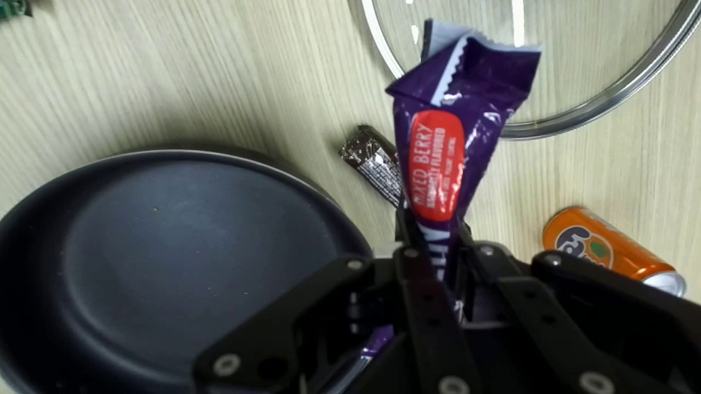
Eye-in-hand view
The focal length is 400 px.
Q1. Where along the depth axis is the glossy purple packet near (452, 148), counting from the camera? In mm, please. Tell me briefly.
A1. Roughly 132 mm from the viewpoint.

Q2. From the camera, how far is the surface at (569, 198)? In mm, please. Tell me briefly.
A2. I'd estimate 381 mm.

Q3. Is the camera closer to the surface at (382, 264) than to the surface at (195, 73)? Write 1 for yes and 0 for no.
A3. 1

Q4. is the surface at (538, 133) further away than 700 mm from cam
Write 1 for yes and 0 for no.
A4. 0

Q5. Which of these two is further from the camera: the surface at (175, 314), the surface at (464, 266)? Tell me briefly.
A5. The more distant is the surface at (175, 314).

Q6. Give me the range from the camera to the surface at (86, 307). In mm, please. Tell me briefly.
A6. 331 mm from the camera.

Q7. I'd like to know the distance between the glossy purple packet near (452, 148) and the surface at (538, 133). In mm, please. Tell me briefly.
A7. roughly 232 mm

